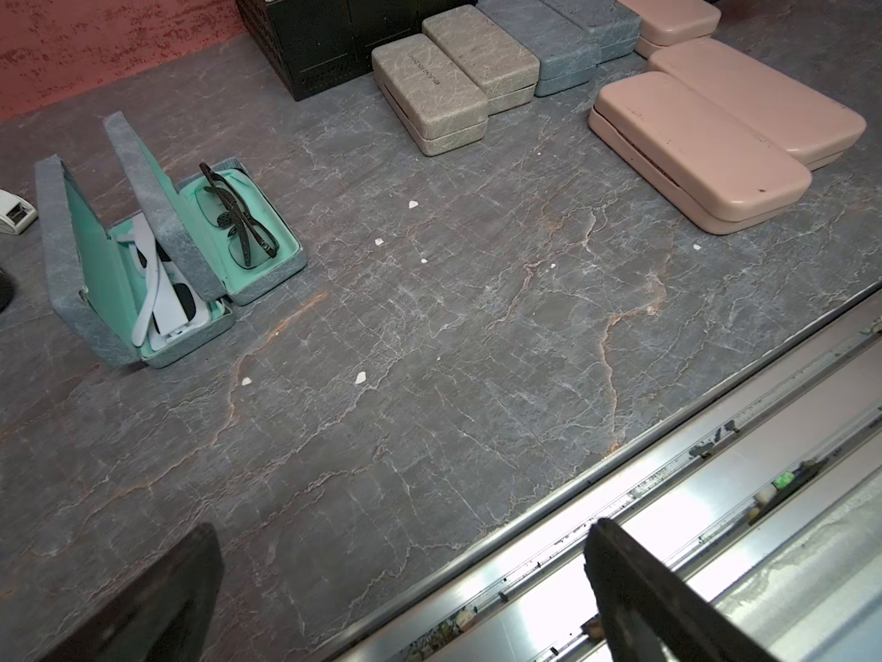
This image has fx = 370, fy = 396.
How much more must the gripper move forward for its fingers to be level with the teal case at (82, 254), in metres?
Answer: Roughly 0.168 m.
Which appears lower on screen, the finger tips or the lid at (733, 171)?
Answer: The finger tips are lower in the image.
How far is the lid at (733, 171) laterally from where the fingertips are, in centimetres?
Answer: 23.2 cm to the right, roughly.
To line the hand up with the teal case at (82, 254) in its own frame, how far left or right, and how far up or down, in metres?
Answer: It's 0.203 m to the left and 0.021 m up.
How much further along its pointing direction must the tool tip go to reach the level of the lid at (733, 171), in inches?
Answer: The lid at (733, 171) is 8.5 in ahead.
